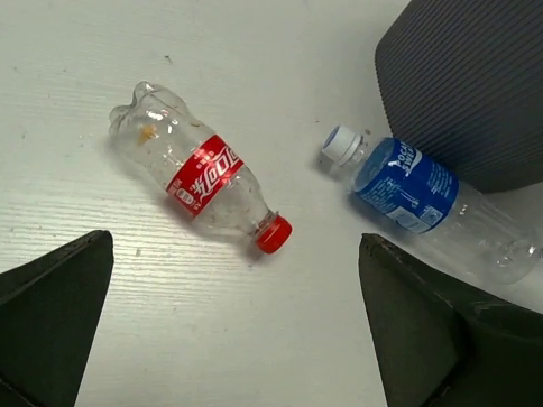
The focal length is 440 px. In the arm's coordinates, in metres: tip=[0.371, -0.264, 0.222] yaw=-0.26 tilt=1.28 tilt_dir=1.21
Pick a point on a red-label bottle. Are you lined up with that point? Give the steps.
Red-label bottle: at (193, 174)
Going straight down, the gripper lands at: (150, 308)
Gap right in the image ≈ 0.015 m
Gap up in the image ≈ 0.087 m
Image right, in the arm's axes = (cos(yaw), sin(yaw)) = (cos(-0.26), sin(-0.26)) = (0.966, -0.257)
Image up, in the arm's axes = (-sin(yaw), cos(yaw)) = (0.257, 0.966)
Move = gap right × image right + gap up × image up = 0.015 × (0.966, -0.257) + 0.087 × (0.257, 0.966) = (0.037, 0.080) m
Target = tip + move = (0.371, -0.264) + (0.037, 0.080) = (0.408, -0.184) m
Distance to move = √(0.037² + 0.080²) = 0.088 m
Lined up (within 0.02 m)? 0.088 ≥ 0.02, so no
